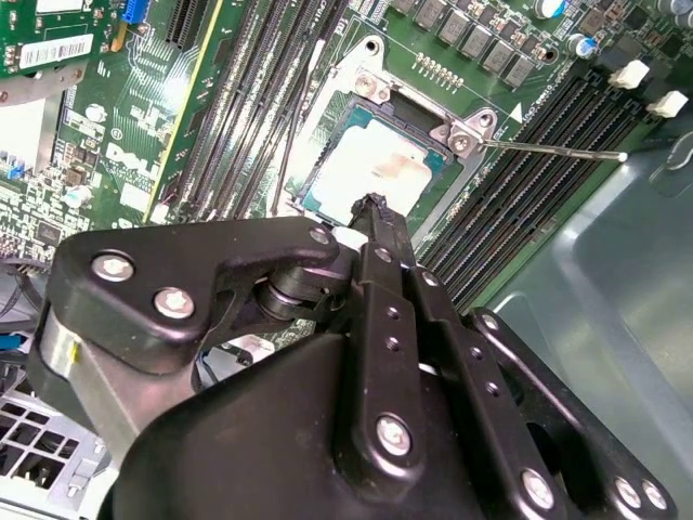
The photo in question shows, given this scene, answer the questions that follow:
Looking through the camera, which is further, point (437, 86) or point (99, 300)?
point (437, 86)

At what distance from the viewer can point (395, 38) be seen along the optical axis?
0.166 m

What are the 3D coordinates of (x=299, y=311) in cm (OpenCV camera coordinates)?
(-1.2, 1.5, 11.4)

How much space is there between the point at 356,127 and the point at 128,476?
153 millimetres

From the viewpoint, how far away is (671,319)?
13.9 centimetres

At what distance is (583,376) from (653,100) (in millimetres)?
107

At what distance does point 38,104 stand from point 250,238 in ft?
0.477

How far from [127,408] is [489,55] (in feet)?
0.541

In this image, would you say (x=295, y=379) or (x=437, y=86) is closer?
(x=295, y=379)

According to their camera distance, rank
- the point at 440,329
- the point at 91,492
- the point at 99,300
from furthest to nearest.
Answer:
the point at 91,492, the point at 440,329, the point at 99,300

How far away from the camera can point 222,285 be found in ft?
0.303

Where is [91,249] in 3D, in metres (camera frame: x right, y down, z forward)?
(-0.044, -0.001, 0.073)

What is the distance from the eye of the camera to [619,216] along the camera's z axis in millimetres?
182

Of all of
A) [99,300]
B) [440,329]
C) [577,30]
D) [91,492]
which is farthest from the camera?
[91,492]

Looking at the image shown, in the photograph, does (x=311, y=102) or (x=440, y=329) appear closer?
(x=440, y=329)

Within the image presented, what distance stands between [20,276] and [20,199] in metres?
0.047

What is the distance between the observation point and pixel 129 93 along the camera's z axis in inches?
7.24

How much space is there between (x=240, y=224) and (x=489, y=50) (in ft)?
0.402

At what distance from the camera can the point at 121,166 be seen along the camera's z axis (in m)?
0.202

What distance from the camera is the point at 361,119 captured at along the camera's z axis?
179mm

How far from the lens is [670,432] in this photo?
0.404 ft

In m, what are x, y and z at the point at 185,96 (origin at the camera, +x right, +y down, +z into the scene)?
(-0.057, -0.057, 0.152)

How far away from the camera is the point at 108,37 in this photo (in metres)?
0.156
